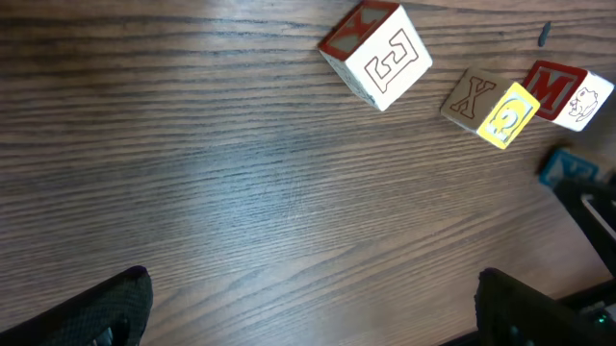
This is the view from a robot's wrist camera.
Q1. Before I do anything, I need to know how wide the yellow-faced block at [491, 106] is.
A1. about 0.041 m

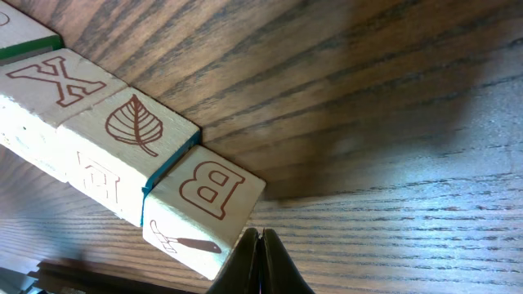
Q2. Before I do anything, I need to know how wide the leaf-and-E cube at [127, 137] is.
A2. about 0.030 m

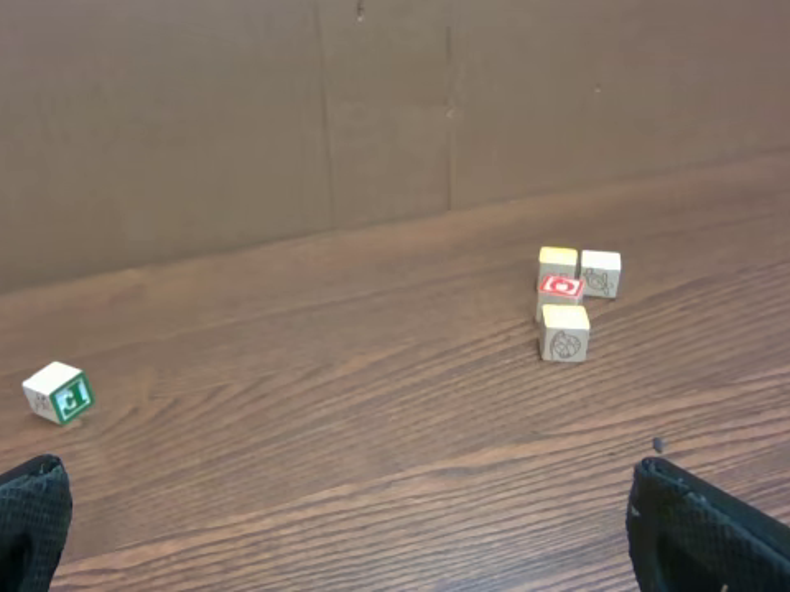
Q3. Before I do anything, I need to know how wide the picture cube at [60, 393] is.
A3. about 0.041 m

